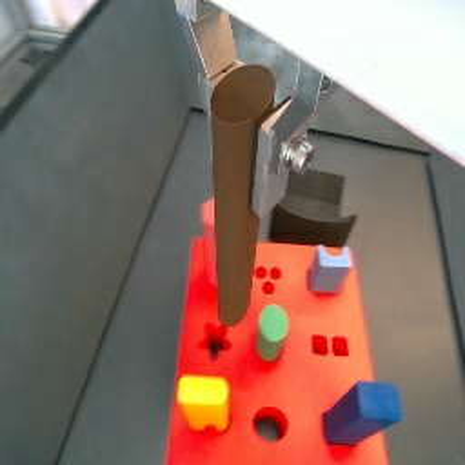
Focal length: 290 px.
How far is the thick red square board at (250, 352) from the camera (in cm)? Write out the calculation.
True size ≈ 22.9 cm
Endpoints: (180, 352), (369, 352)
Size in pixels = 369 − 180 = 189 px
Depth = focal length × true size ÷ size in pixels = 290 × 22.9 ÷ 189 = 35.1 cm
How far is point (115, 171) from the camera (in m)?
0.459
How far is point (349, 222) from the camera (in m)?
0.411
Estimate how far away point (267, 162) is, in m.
0.116
